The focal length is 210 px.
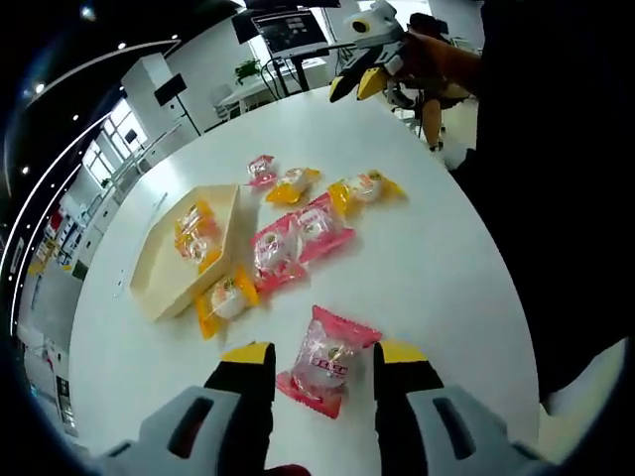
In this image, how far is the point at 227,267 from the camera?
18.4 cm

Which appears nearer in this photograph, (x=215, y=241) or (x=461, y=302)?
(x=461, y=302)

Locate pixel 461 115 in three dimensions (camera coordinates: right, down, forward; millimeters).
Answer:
(1578, -1445, 1679)

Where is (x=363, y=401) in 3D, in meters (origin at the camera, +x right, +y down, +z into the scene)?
(0.026, 0.106, 0.108)

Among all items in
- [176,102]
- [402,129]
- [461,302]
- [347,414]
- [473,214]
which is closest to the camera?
[347,414]

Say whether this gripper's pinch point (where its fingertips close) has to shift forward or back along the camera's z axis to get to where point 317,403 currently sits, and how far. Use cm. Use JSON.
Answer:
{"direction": "back", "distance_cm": 2.4}

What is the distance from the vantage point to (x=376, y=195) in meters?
0.20

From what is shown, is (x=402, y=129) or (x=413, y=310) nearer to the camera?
(x=413, y=310)

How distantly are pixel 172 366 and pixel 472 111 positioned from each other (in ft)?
10.10

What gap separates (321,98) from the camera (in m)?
0.50

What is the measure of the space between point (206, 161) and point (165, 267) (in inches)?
12.79

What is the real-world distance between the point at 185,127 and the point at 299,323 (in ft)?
13.43

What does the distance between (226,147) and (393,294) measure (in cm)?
50.9

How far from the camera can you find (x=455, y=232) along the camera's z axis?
0.531 ft

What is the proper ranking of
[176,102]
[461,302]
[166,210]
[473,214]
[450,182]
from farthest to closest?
[176,102]
[166,210]
[450,182]
[473,214]
[461,302]

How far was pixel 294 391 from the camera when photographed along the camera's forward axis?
0.350 feet

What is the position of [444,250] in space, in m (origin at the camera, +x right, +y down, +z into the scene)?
(0.102, 0.007, 0.156)

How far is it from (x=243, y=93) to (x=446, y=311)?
2327mm

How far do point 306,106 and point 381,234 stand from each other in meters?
0.47

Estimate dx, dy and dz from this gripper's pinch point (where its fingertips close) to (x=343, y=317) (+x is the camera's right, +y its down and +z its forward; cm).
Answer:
(1.7, 0.6, 2.4)

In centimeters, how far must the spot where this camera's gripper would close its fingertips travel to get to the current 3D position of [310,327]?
1.4

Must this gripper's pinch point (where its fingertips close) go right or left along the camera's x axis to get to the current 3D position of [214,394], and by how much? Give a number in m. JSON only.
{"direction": "left", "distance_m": 0.036}

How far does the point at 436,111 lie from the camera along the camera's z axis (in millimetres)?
1040

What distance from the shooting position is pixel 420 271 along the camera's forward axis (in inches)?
6.01

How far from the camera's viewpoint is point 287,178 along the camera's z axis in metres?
0.24

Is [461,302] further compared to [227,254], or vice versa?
[227,254]

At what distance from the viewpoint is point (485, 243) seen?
0.15m
